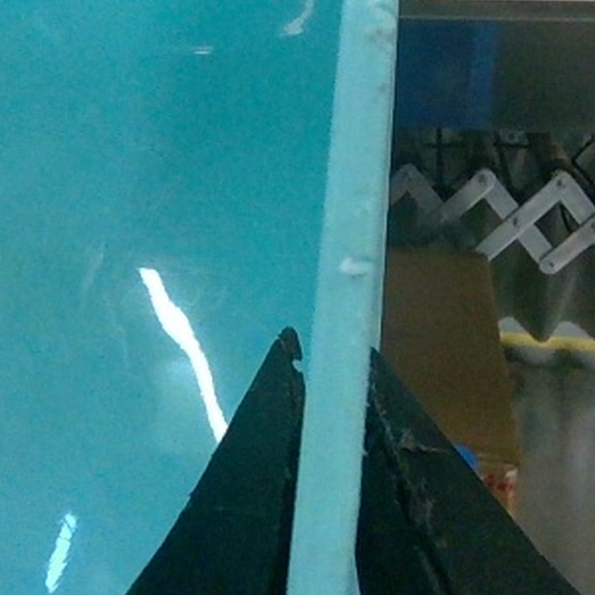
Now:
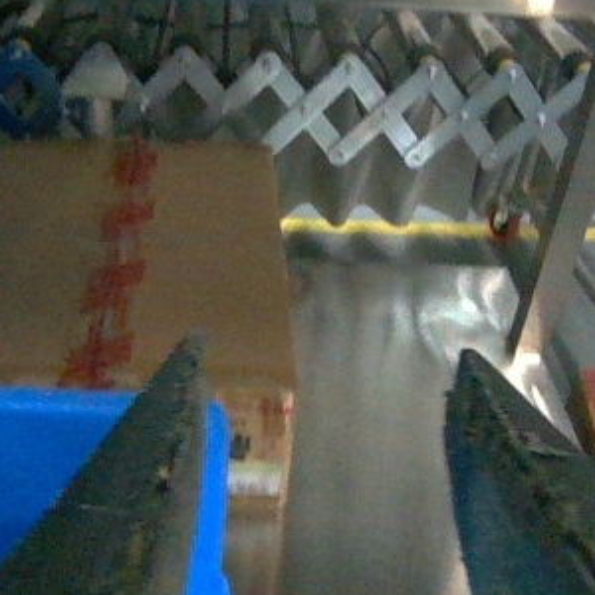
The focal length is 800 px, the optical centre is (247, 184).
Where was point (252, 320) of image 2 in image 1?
[476, 404]
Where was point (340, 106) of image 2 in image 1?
[550, 219]
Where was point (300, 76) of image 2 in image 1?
[513, 190]
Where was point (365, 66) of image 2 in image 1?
[576, 183]
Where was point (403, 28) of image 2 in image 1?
out of view
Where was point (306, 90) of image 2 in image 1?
[519, 203]
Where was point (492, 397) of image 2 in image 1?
on the gripper
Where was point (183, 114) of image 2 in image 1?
[407, 221]
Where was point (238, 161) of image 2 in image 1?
[456, 266]
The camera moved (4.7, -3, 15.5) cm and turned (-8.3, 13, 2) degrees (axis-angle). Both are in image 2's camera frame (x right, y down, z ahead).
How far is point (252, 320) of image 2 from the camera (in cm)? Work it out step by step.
In image 1: (476, 404)
Lens distortion: small
Without the rotation = (476, 404) rotated by (8.3, -13, -2) degrees = (290, 273)
Shift in y = 273 - 320 = -47 px
Pixels from centre = 273 - 184 = 89 px
Depth = (focal length * move down - pixels from centre * move ahead) / shift = (800 * (-3) - 89 * 15.5) / (-47) = (-2400 - 1379.5) / (-47) = -3779.5 / (-47) = 80.4 cm
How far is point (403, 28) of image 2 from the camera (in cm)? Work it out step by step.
In image 1: out of view, so can't triangulate
Estimated depth ~ 119.1 cm
